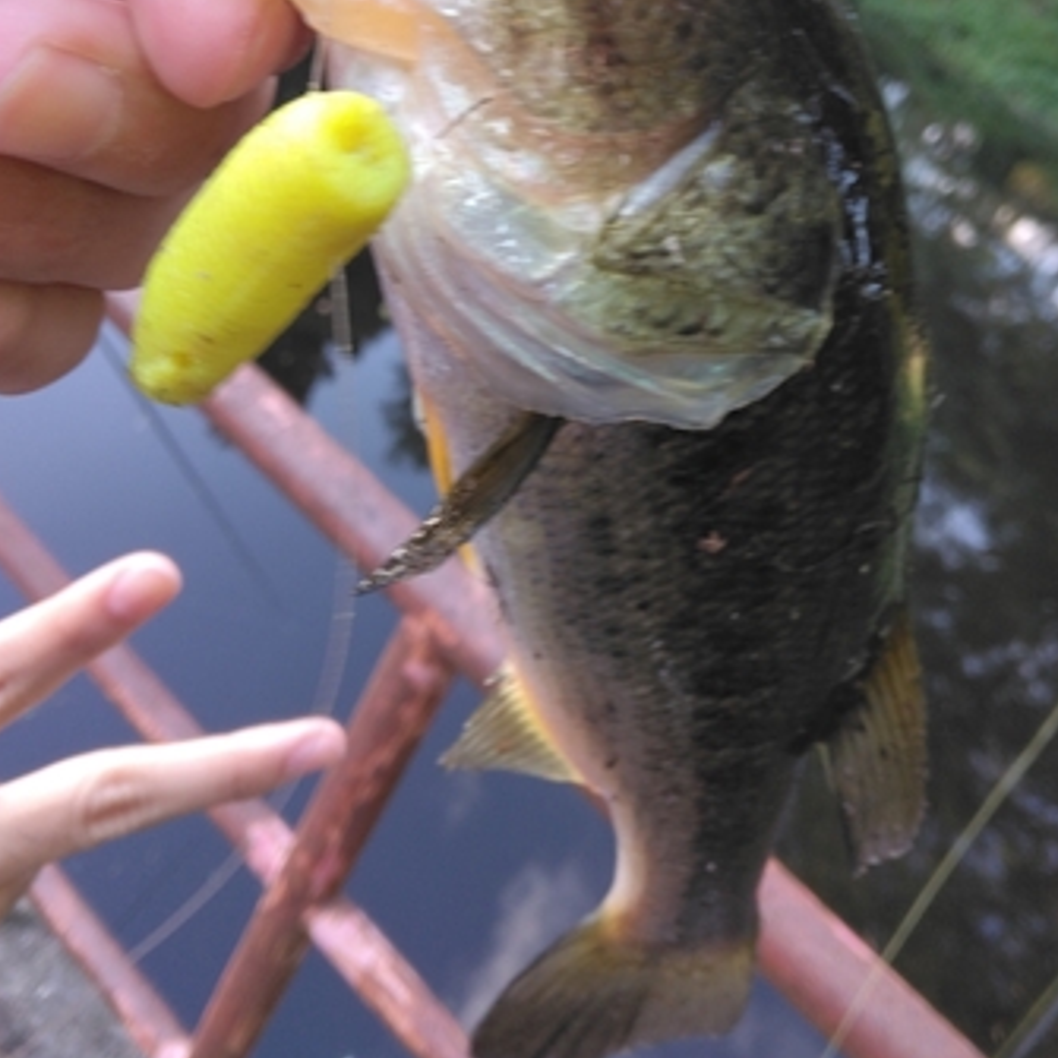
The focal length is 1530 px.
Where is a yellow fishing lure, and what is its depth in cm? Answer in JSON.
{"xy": [263, 238], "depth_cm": 19.6}
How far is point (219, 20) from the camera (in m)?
0.214
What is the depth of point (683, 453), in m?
0.264
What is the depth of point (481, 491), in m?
0.236
